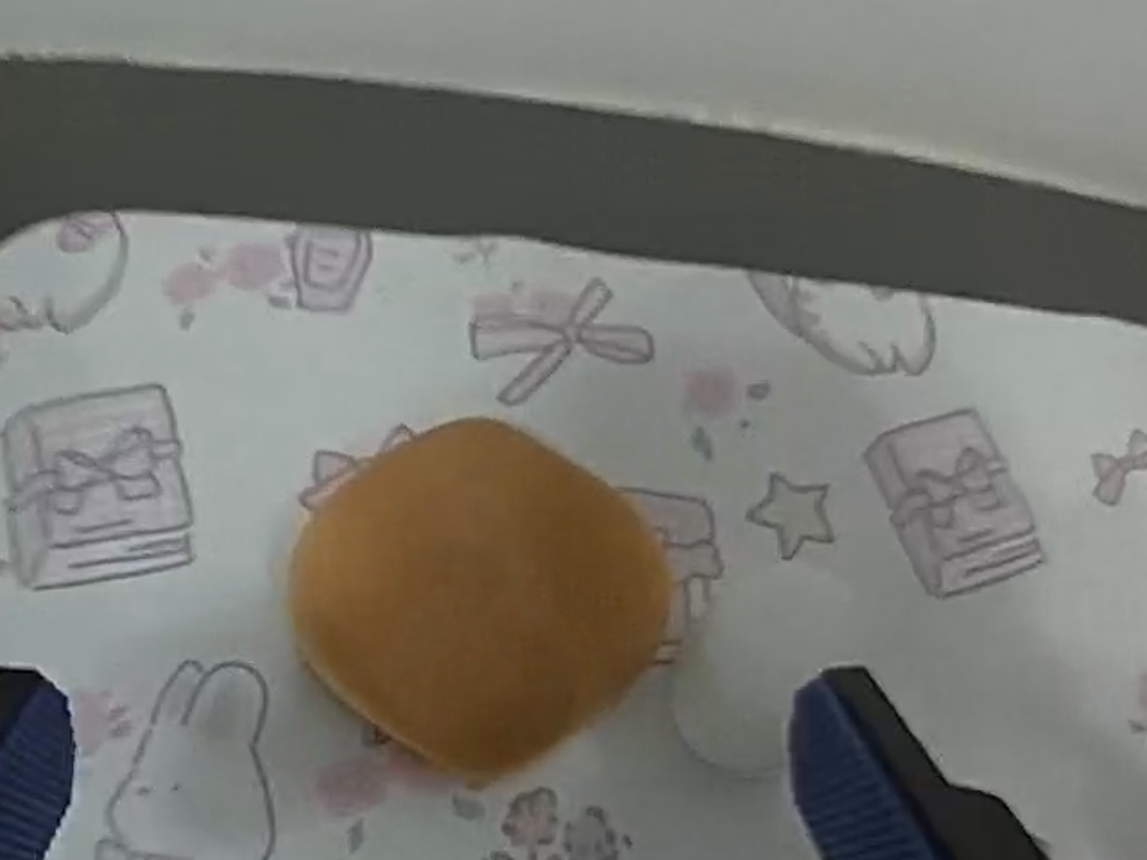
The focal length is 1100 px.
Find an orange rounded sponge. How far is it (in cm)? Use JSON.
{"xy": [481, 593], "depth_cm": 18.7}
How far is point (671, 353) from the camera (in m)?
0.239
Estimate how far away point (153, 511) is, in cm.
20.9
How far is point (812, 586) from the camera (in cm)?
18.3
